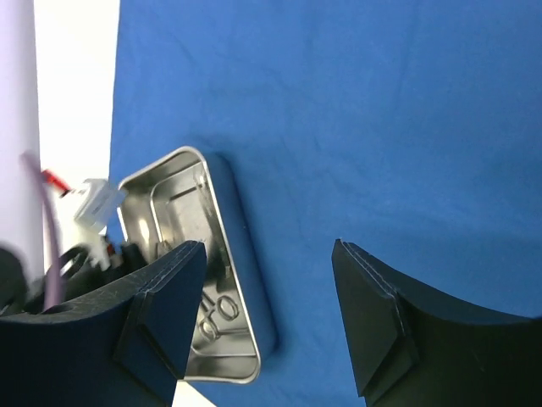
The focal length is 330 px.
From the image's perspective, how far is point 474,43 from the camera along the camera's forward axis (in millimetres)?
224

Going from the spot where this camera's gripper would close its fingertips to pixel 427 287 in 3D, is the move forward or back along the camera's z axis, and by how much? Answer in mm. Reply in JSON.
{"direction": "back", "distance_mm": 60}

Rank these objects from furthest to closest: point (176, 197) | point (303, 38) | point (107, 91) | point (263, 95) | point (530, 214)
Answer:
point (107, 91) > point (176, 197) > point (263, 95) > point (303, 38) > point (530, 214)

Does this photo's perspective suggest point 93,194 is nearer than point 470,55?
No

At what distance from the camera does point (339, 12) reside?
27.3cm

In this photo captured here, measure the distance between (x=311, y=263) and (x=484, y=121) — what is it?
0.579 ft

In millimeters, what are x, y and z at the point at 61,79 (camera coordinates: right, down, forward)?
(-334, -197, 529)

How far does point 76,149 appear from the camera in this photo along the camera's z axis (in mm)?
519

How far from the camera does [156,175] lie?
0.390 metres

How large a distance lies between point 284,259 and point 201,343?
0.172 metres

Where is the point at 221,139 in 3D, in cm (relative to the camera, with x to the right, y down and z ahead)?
(-5.1, -6.7, 35.4)

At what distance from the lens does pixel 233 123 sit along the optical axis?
343mm

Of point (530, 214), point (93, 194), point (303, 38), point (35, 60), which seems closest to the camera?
point (530, 214)

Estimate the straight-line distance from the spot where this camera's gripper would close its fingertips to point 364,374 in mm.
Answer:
66

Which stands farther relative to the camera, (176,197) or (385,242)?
(176,197)

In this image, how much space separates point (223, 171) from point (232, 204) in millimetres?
35

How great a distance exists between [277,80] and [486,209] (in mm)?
203

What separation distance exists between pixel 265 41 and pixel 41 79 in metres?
0.466

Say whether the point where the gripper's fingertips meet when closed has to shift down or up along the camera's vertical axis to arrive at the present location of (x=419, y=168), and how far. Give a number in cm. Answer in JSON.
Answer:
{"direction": "up", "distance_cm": 4.4}

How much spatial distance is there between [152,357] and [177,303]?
0.023 metres

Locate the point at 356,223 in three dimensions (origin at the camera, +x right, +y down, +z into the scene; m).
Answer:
(0.073, 0.018, 0.282)

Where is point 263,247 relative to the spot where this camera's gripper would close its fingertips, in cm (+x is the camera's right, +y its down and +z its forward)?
(-0.3, 2.6, 18.8)

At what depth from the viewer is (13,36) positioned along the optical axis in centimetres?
56.5

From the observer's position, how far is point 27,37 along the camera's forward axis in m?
0.580

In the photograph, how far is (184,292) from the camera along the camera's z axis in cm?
11.8

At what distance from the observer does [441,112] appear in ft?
0.784

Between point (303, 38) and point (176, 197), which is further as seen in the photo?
point (176, 197)
